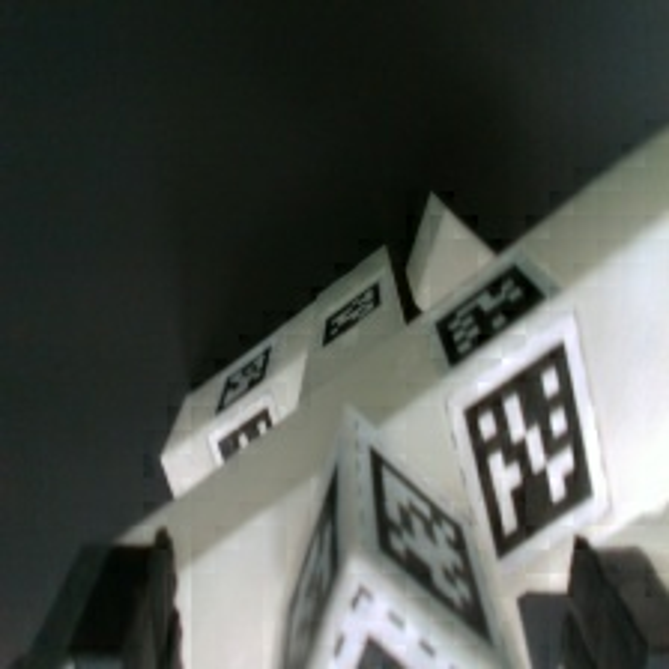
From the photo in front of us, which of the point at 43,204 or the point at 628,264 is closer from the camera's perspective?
the point at 628,264

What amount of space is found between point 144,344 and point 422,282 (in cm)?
11.7

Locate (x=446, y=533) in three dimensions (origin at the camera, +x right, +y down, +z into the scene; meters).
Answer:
(0.019, 0.020, 0.084)

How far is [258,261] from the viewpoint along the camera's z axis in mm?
191

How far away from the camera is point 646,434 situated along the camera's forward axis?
0.09 m

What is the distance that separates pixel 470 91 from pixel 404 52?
2.6cm

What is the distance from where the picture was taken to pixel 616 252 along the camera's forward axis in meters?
0.09

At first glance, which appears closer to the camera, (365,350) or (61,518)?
(365,350)

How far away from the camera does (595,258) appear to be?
91 millimetres

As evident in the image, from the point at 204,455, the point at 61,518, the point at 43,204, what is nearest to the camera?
the point at 204,455

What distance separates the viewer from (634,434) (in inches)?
3.60

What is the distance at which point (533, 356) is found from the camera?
90 millimetres

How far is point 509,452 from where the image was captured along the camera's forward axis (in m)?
0.09

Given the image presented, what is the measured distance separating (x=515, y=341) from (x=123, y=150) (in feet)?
0.52

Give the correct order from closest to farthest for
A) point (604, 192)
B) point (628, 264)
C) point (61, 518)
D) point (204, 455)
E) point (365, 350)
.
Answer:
point (628, 264)
point (604, 192)
point (365, 350)
point (204, 455)
point (61, 518)

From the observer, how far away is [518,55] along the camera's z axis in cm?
17.6

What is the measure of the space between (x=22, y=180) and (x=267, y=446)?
141mm

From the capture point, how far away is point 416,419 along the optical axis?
9.3cm

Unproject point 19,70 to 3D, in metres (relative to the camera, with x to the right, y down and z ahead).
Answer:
(-0.125, -0.057, 0.183)

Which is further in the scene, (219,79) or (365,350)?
(219,79)

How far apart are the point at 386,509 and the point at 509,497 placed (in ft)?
0.11

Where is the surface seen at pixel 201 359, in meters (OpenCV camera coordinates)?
(-0.058, 0.007, 0.198)

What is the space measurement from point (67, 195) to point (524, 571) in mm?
183
